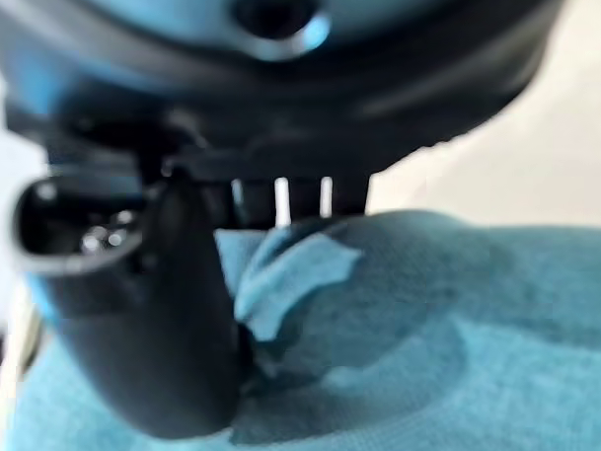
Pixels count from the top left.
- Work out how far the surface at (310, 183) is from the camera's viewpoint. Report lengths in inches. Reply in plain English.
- In camera coordinates, the surface at (310, 183) has a depth of 4.2in.
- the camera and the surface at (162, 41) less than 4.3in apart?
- yes
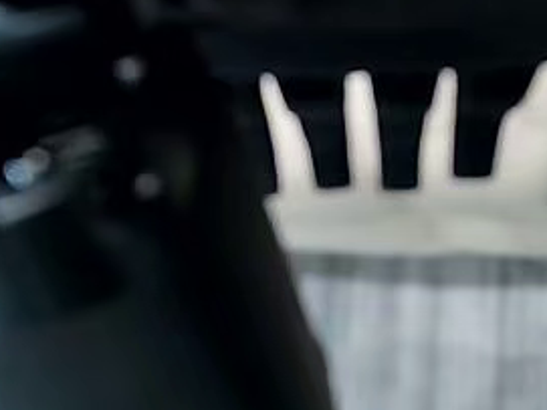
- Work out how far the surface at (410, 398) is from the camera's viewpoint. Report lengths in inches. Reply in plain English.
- In camera coordinates, the surface at (410, 398) has a depth of 27.9in.
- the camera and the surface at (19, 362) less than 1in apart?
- no
